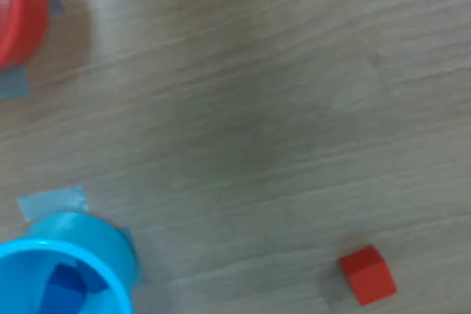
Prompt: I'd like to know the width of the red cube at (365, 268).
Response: 2.7 cm

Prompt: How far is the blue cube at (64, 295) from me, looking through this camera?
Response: 33.2 cm

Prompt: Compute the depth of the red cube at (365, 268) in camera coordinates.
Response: 33.4 cm

